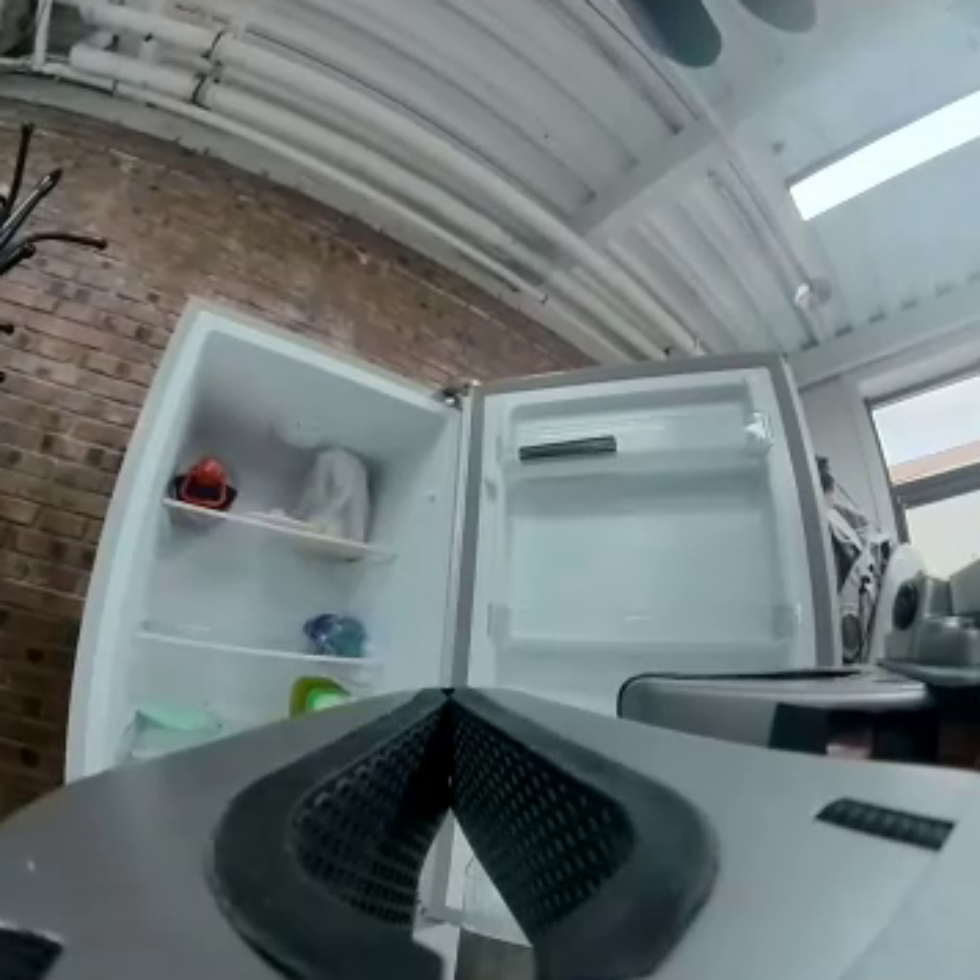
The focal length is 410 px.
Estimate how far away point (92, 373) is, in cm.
85.9
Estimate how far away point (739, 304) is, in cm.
215.2
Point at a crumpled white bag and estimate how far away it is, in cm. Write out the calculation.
Pixel: (334, 491)
Endpoints: (328, 531), (352, 453)
Span in pixels = √((352 - 328)² + (531 - 453)²) = 82 px
True span ≈ 16.9 cm
Depth = focal length × true span / span in pixels = 410 × 16.9 / 82 = 84.5 cm
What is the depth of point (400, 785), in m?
0.083
